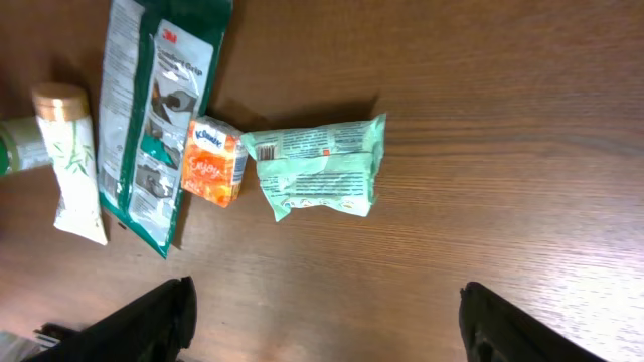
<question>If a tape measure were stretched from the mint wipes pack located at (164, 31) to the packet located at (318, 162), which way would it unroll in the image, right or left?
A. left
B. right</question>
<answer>B. right</answer>
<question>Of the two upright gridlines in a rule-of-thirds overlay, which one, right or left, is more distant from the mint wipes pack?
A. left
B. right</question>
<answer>B. right</answer>
